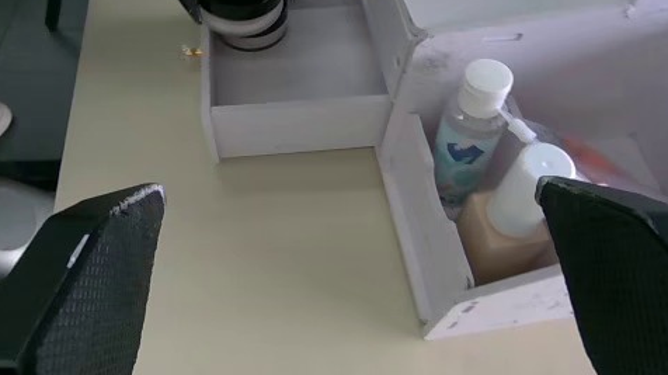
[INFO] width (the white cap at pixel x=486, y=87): 21 millimetres.
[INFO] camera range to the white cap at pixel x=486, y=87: 258 millimetres.
